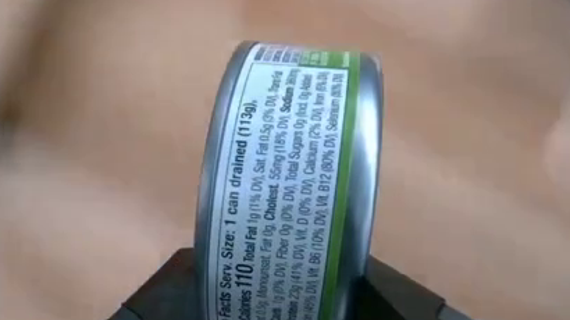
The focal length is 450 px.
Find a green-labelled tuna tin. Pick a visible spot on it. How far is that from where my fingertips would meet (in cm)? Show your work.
Where the fingertips would meet: at (278, 268), depth ≈ 10.9 cm
Green-labelled tuna tin: at (292, 146), depth ≈ 8.5 cm
Ahead = object depth - fingertip depth = 8.5 - 10.9 = -2.4 cm
Right of the fingertips ≈ 0.0 cm
Down from the fingertips ≈ -2.7 cm
Distance = √(ahead² + right² + down²) = √((-2.4)² + 0.0² + (-2.7)²) = 3.6 cm
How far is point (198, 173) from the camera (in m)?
0.240
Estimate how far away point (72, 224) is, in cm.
24.2
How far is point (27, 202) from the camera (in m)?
0.245
